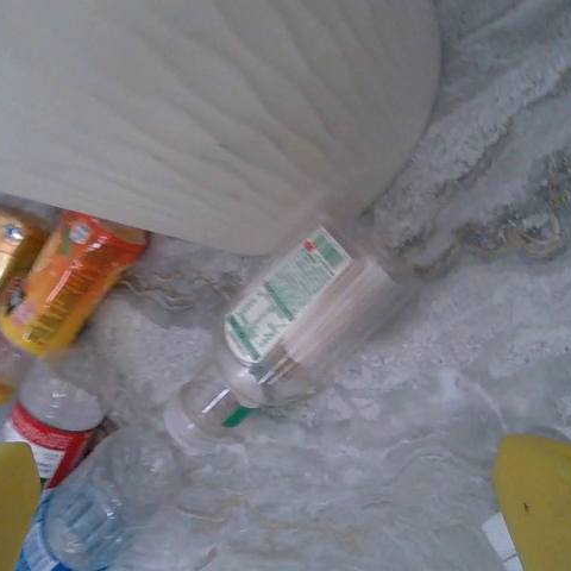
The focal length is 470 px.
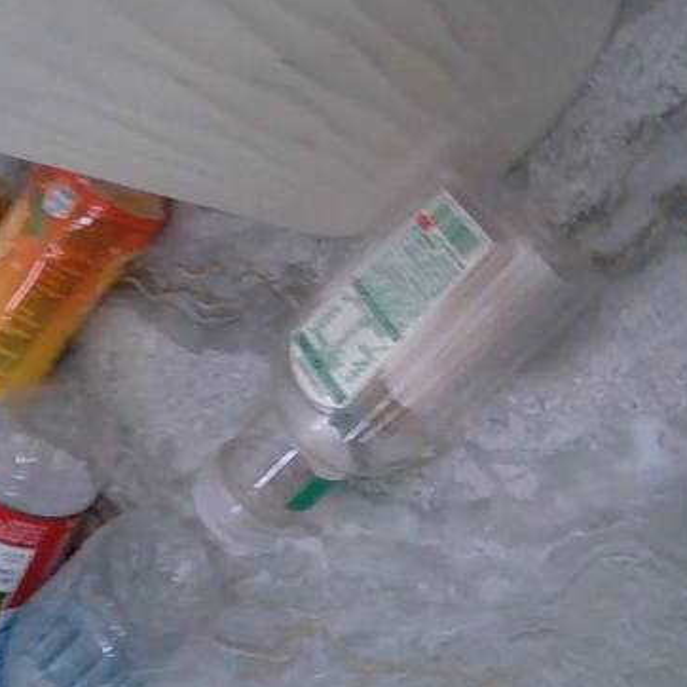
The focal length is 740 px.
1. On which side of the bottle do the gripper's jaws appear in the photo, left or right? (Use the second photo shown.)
right
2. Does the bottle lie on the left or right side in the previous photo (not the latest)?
left
